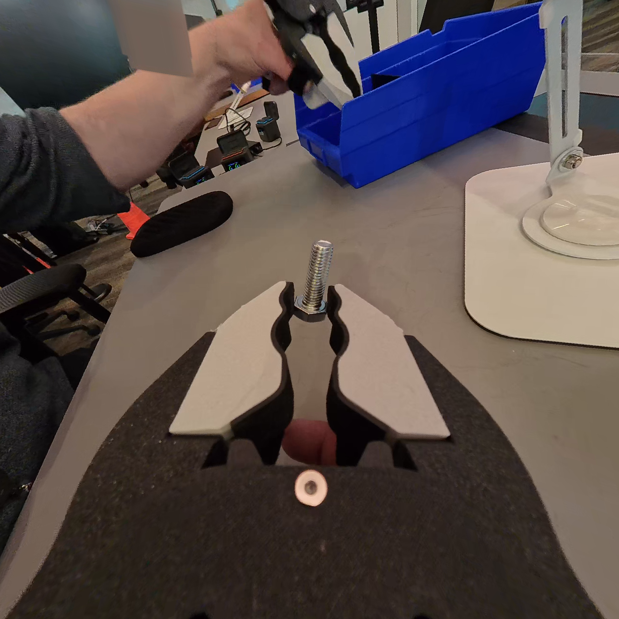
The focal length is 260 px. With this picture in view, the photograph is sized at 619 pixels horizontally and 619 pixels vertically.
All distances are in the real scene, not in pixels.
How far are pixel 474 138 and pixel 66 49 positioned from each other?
12.794 feet

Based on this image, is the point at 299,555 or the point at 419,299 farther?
the point at 419,299

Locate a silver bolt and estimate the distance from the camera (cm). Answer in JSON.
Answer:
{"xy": [318, 271], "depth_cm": 11.5}

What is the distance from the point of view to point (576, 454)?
0.415 ft

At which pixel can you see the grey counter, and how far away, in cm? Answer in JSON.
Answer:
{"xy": [385, 254], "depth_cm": 26.0}

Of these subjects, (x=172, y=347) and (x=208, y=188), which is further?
(x=208, y=188)

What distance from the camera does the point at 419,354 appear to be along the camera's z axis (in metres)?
0.085

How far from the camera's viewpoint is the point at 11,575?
16.7 centimetres

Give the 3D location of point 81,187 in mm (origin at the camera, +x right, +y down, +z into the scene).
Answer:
(-292, -156, 332)

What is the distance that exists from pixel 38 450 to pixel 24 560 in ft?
0.317

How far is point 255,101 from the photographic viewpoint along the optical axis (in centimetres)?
145.5

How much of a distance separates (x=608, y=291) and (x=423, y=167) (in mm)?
257

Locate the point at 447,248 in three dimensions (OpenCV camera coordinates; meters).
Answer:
(0.128, -0.057, 0.240)

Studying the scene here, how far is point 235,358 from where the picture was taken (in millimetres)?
82

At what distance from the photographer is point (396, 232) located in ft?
0.910

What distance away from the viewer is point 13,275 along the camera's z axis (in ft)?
4.343

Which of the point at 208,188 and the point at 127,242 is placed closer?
the point at 208,188

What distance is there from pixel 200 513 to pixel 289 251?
28.9 centimetres

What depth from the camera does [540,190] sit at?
0.247m
